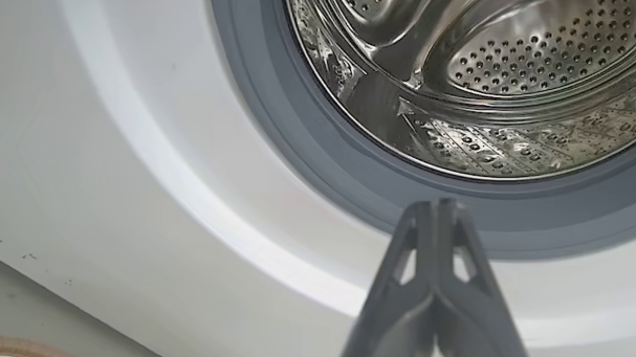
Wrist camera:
Input: How far is the point at 106,308 from me, looking through this camera?
Options: 0.26 m | 0.52 m
Output: 0.52 m
Input: i need the depth for the point at 258,14
Options: 0.32 m | 0.17 m
Output: 0.32 m
Input: In this photo, does the point at 140,92 lie less than 0.2 m from the point the shot was taken from?
Options: No | Yes
Output: No
Input: Would you say the point at 63,313 sits under 0.93 m away from the camera?
Options: Yes | No
Output: Yes
Input: Which is farther from the spot the photo was taken from, the point at 216,186 or the point at 466,110?
Options: the point at 216,186 | the point at 466,110
Output: the point at 466,110
